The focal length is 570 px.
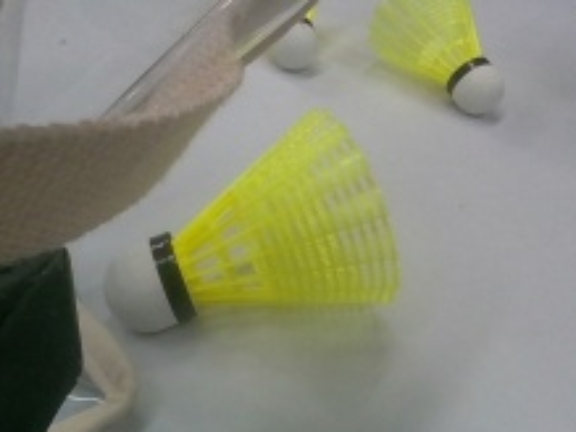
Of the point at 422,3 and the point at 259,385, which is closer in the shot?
the point at 259,385

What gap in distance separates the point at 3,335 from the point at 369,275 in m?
0.11

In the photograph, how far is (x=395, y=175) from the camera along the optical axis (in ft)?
0.85

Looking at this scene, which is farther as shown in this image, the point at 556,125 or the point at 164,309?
the point at 556,125

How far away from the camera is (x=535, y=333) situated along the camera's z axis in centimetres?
19.2

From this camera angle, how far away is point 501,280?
210 mm

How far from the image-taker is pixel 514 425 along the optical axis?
0.16 meters

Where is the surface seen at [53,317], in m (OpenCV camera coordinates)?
(-0.033, 0.014, 0.079)

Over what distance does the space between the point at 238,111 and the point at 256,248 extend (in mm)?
144

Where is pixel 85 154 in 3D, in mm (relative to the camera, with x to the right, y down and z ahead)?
(-25, -8, 70)

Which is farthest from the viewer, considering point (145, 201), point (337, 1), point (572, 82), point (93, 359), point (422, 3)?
point (337, 1)

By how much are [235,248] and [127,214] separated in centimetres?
7.4

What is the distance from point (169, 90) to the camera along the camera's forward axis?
98 mm

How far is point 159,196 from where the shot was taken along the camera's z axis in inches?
8.98

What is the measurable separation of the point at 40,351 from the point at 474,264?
0.573 feet

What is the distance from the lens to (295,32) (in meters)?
0.32

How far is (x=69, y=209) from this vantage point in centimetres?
7.0

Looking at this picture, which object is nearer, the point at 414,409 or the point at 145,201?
the point at 414,409

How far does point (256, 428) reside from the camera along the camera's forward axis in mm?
153

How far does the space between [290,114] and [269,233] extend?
0.15 m

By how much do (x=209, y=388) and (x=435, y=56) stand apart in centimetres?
23.0

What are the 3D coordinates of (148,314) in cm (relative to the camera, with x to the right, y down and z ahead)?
(-4.0, 2.8, 16.2)

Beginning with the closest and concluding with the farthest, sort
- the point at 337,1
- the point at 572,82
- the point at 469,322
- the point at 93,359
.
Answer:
the point at 93,359 → the point at 469,322 → the point at 572,82 → the point at 337,1
